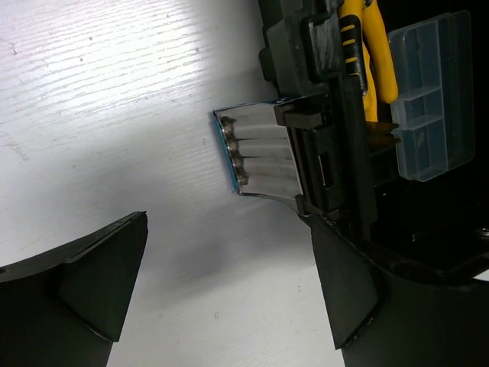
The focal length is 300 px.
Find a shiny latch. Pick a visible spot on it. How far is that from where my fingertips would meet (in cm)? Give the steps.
Where the fingertips would meet: at (227, 220), depth ≈ 14.9 cm
Shiny latch: at (260, 153), depth ≈ 19.1 cm
Forward = object depth - fingertip depth = 19.1 - 14.9 = 4.2 cm
Right of the fingertips ≈ 1.9 cm
Down from the fingertips ≈ -3.8 cm
Distance = sqrt(forward^2 + right^2 + down^2) = sqrt(4.2^2 + 1.9^2 + (-3.8)^2) = 6.0 cm
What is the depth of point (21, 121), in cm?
18.1
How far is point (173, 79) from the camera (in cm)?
20.2
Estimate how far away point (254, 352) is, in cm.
28.5
